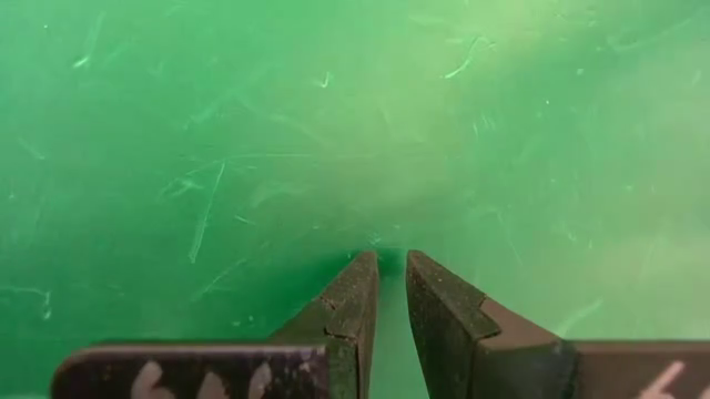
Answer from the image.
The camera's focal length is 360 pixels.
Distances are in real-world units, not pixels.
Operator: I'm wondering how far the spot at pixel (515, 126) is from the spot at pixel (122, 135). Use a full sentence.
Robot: Taking depth into account, the spot at pixel (122, 135) and the spot at pixel (515, 126) are 110 mm apart.
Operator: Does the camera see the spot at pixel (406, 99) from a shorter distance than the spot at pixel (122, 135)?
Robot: No.
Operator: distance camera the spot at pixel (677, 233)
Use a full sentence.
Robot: Seen from the camera, the spot at pixel (677, 233) lies at a depth of 152 mm.
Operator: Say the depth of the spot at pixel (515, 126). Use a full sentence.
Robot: The depth of the spot at pixel (515, 126) is 117 mm.
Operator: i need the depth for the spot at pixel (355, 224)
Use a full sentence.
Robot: In this image, the depth of the spot at pixel (355, 224) is roughly 99 mm.
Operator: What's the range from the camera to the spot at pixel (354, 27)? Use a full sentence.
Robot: From the viewpoint of this photo, the spot at pixel (354, 27) is 95 mm away.
